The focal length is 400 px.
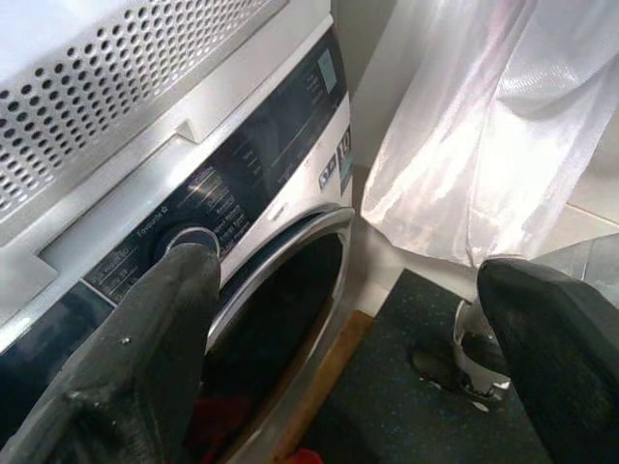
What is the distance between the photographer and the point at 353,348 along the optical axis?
959 mm

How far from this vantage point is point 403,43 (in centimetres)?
42.1

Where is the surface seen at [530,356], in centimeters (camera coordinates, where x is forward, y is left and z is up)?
(7.8, -4.4, -2.6)

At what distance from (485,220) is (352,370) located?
0.539 meters

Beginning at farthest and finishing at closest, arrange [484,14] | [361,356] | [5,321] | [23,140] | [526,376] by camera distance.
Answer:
[361,356], [484,14], [5,321], [23,140], [526,376]

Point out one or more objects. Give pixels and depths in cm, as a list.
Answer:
- white curtain [484, 127]: 42.7 cm

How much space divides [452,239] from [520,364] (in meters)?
0.502

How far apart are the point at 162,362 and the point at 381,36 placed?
445 millimetres

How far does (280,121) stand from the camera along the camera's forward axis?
0.353 m

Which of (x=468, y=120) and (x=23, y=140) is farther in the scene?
(x=468, y=120)

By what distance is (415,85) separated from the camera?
0.431 metres

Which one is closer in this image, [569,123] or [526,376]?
[526,376]

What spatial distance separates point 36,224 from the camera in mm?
208

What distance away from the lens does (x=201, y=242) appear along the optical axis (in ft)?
1.003

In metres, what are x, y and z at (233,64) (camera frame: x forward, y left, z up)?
(0.280, 0.057, 0.117)

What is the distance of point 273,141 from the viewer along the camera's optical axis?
35.2 centimetres

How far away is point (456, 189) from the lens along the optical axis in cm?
49.5

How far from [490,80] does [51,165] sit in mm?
384
